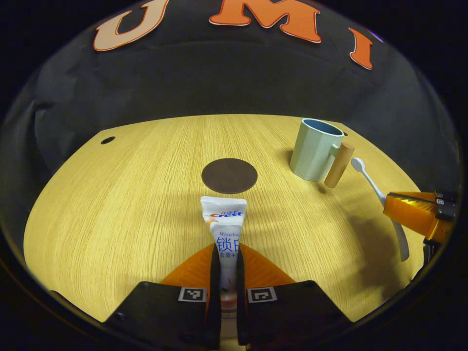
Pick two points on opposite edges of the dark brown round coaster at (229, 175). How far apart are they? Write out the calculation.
Physical span: about 8.8 cm
Opposite edges: (201, 176), (258, 176)
Apparent span = 258 - 201 = 57 px
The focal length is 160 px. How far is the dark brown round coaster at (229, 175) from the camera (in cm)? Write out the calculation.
Depth = focal length * physical span / apparent span = 160 * 8.8 / 57 = 24.7 cm
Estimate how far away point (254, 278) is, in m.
0.082
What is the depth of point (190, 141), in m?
0.324
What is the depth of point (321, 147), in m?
0.187
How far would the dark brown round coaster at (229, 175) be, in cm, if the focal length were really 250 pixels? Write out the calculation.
Depth = focal length * physical span / apparent span = 250 * 8.8 / 57 = 38.6 cm
